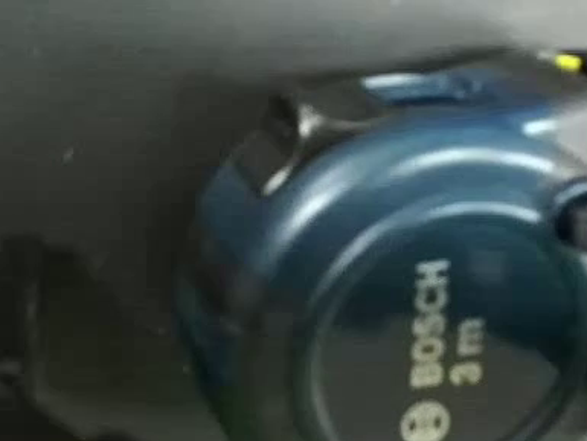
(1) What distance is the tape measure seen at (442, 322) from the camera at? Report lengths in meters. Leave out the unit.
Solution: 0.147
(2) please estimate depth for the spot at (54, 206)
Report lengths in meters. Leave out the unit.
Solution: 0.162
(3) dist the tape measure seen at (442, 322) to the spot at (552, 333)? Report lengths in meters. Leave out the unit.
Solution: 0.016
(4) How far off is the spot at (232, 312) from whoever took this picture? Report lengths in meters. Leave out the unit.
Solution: 0.142
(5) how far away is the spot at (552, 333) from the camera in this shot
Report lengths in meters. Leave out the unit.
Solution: 0.152
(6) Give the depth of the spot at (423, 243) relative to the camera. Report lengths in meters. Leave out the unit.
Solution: 0.141
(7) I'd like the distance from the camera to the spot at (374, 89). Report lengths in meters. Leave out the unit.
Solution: 0.155
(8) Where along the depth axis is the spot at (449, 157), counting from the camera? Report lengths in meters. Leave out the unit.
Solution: 0.140
